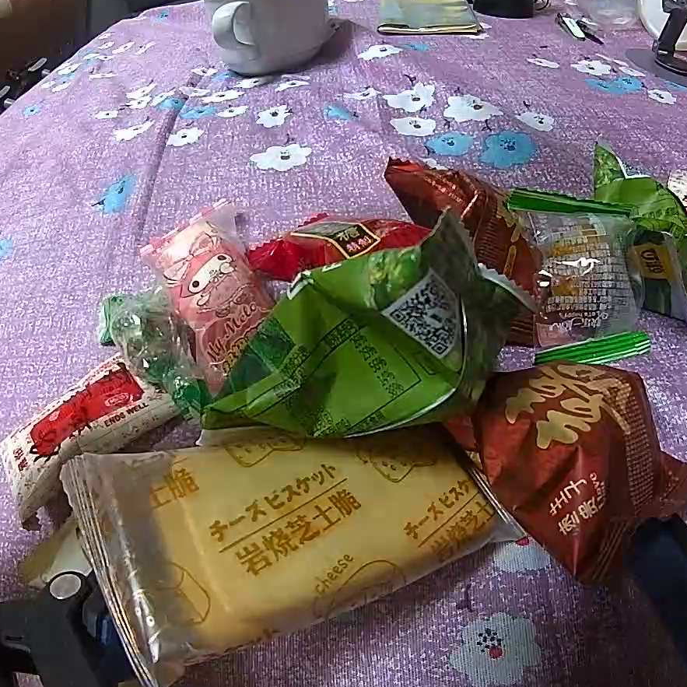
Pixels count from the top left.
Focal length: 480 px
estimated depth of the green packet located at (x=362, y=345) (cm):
8
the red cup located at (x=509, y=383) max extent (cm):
can't see any red cup
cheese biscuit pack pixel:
(x=284, y=532)
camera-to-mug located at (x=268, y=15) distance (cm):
23
